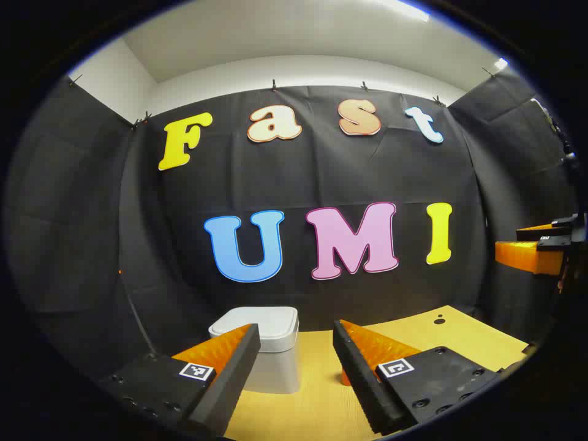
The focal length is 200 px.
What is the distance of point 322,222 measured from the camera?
2.434ft

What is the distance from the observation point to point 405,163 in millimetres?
721

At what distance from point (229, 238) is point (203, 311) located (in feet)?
1.47

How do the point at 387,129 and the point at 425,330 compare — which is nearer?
the point at 425,330

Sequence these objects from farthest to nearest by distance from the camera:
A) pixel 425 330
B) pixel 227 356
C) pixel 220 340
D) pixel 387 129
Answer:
pixel 387 129, pixel 425 330, pixel 220 340, pixel 227 356

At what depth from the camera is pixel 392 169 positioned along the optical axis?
726 millimetres

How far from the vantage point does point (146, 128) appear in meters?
0.77

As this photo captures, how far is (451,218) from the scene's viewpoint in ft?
2.27

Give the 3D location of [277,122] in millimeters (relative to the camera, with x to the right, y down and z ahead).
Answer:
(-75, -498, 778)

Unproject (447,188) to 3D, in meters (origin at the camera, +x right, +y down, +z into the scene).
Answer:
(0.713, -0.173, 0.698)

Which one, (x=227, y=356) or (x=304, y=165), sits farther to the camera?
(x=304, y=165)

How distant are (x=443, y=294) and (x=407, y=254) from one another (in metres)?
0.37

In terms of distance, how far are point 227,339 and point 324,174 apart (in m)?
0.73

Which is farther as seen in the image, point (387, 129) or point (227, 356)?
point (387, 129)

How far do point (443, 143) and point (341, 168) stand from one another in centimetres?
60.5

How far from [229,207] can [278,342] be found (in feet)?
1.93

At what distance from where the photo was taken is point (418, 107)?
72.9 cm

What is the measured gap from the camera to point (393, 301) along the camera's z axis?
0.73 m

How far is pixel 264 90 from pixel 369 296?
1227mm

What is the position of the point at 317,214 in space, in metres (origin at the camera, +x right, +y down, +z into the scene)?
(0.090, -0.028, 0.744)

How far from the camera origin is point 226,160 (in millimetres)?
770

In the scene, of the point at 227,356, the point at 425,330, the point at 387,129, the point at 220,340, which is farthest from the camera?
the point at 387,129

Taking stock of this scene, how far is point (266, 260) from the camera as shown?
0.75 metres
